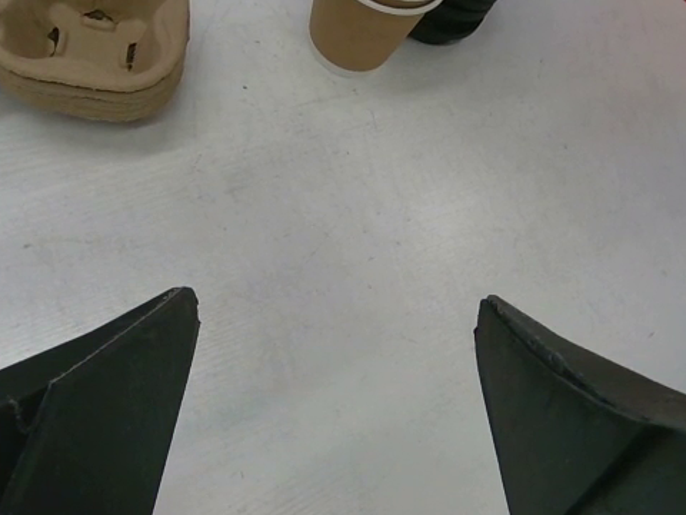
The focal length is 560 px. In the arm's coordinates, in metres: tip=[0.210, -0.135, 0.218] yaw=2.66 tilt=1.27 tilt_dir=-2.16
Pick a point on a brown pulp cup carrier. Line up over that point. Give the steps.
Brown pulp cup carrier: at (72, 13)
Where the gripper would land: (241, 388)
Offset right in the picture ≈ -0.126 m
Offset up in the picture ≈ 0.214 m
Picture right, in the arm's axes = (cos(yaw), sin(yaw)) = (cos(2.66), sin(2.66)) = (-0.886, 0.463)
Picture up, in the arm's axes = (-sin(yaw), cos(yaw)) = (-0.463, -0.886)
Move = offset right × picture right + offset up × picture up = -0.126 × (-0.886, 0.463) + 0.214 × (-0.463, -0.886) = (0.013, -0.248) m
New position = tip + move = (0.210, -0.135) + (0.013, -0.248) = (0.223, -0.383) m
Length of the move = √(0.013² + (-0.248)²) = 0.248 m
Lined up before the move (within 0.02 m)? 0.248 ≥ 0.02, so no
